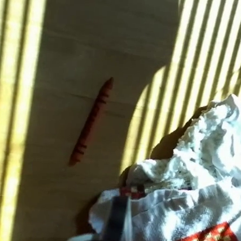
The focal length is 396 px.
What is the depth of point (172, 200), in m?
0.387
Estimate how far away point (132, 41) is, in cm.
37.3
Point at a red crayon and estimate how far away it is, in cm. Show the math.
Pixel: (90, 120)
Endpoints: (72, 165), (111, 77)
Size in pixels = √((111 - 72)² + (165 - 77)²) = 96 px
True size ≈ 9.1 cm
Distance from the camera = focal length × true size / size in pixels = 396 × 9.1 / 96 = 37.5 cm
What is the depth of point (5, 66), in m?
0.331
